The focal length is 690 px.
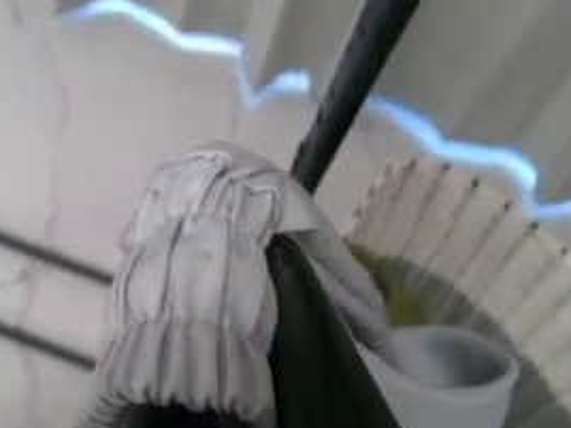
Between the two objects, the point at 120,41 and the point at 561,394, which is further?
the point at 120,41

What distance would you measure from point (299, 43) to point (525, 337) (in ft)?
2.35

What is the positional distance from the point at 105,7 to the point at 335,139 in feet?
3.10

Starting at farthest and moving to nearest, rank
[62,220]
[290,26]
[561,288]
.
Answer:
[290,26], [62,220], [561,288]

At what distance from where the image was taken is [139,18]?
4.592ft

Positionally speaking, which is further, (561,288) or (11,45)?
(11,45)

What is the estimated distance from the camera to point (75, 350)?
984 millimetres

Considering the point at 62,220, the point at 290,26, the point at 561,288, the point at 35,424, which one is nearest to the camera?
the point at 561,288

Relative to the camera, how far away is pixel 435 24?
1.24 meters

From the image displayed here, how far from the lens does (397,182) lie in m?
0.76

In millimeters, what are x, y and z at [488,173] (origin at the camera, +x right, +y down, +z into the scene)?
(384, -75, 1413)

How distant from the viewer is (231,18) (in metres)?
1.36

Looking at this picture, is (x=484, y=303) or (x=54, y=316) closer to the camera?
(x=484, y=303)

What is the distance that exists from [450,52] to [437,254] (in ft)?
1.82

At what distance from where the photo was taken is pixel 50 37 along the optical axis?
4.329ft

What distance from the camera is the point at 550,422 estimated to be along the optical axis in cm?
80.4

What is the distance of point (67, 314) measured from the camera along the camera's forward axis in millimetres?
1015

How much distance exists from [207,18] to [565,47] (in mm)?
629

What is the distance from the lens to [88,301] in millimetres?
1033

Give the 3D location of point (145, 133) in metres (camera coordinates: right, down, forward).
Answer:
(-0.259, -0.149, 1.253)

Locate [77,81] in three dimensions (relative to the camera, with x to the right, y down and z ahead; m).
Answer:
(-0.394, -0.250, 1.274)

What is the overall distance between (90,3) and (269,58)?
0.39 meters

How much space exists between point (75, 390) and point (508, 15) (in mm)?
896
